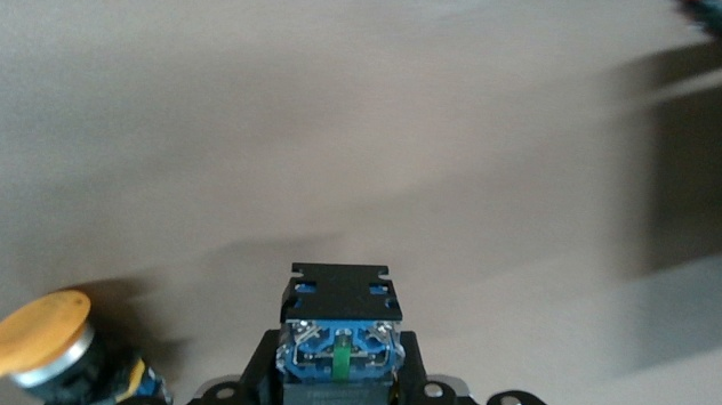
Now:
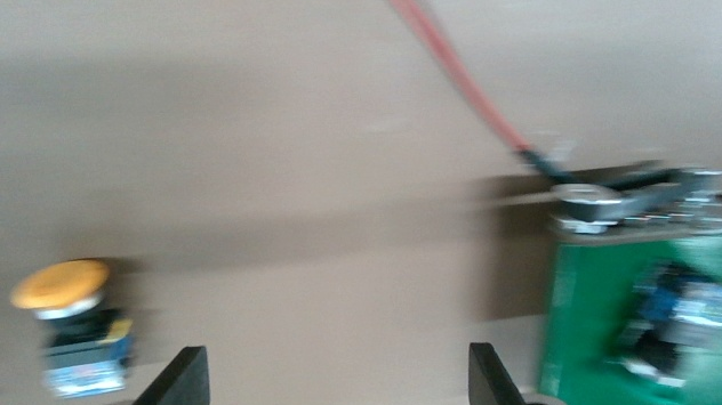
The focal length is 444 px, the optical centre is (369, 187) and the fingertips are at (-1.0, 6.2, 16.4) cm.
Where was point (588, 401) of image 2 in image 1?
out of view
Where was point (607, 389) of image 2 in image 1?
out of view
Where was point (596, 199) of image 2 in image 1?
out of view
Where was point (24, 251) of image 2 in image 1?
out of view
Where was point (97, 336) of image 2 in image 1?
[101, 396]
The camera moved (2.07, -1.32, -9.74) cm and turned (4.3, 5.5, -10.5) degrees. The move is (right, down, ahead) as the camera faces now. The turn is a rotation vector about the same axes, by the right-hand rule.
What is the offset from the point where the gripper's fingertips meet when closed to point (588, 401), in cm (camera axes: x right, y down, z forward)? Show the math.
Match in image 1: out of view, so can't triangulate
Depth by eye: about 28.5 cm
Right of the camera: about 14.3 cm
Down from the camera: about 13.9 cm
From the fingertips = (right, down, depth) - fingertips = (14.3, 13.9, 28.5) - (-1.0, 6.2, 16.4) = (15.3, 7.7, 12.1) cm
Would closing now pinch that exact spot? no
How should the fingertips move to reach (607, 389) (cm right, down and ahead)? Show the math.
Match in image 1: out of view, so can't triangulate
Depth by eye: about 28.5 cm
Right of the camera: about 15.5 cm
Down from the camera: about 13.1 cm
From the fingertips = (right, down, depth) - fingertips = (15.5, 13.1, 28.5) - (-1.0, 6.2, 16.4) = (16.5, 6.9, 12.1) cm
Would closing now pinch that exact spot? no
